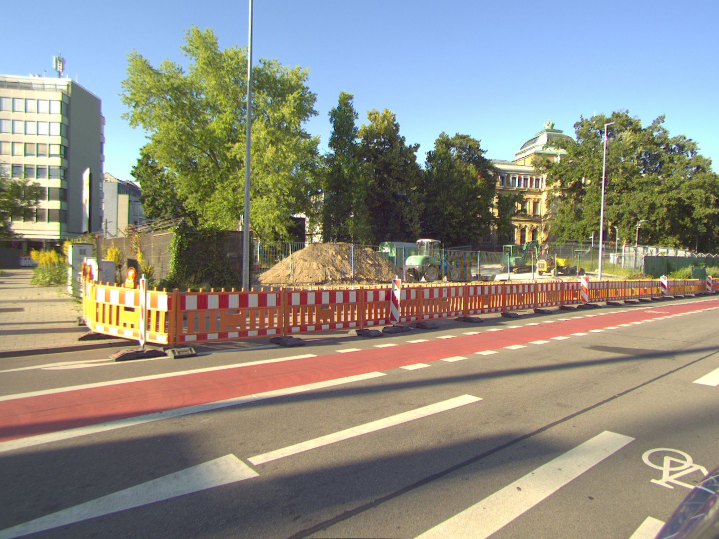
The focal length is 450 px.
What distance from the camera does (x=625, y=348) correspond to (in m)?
8.68

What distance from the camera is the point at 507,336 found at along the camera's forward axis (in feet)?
33.2

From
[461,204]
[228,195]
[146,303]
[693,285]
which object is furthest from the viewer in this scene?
[461,204]

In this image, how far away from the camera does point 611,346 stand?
28.6ft

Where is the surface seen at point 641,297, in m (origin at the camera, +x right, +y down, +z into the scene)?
(14.62, 1.38, 23.48)

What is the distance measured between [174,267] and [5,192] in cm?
5936

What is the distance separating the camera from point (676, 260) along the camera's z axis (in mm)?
42880

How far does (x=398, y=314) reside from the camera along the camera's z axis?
13.7 metres

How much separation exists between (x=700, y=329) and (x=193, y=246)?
46.6 ft

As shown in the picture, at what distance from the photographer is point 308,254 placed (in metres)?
23.1

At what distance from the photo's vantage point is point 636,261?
4189 centimetres

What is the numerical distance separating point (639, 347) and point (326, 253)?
16.6 m

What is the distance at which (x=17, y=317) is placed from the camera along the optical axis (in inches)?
417

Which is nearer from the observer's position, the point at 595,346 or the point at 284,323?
the point at 595,346

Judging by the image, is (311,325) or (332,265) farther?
(332,265)

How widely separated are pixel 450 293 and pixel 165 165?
133 ft

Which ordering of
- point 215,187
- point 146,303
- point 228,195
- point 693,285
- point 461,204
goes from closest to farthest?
1. point 146,303
2. point 693,285
3. point 228,195
4. point 215,187
5. point 461,204

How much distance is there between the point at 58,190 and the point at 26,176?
31.6 ft

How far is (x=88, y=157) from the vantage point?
7447 cm

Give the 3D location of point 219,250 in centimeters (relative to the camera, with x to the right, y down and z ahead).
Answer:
(-455, -58, 1434)

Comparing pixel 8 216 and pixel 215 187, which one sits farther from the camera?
pixel 8 216

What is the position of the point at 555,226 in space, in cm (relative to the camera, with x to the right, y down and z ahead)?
(3307, -697, 7601)

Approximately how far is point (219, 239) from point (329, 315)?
15.1 feet
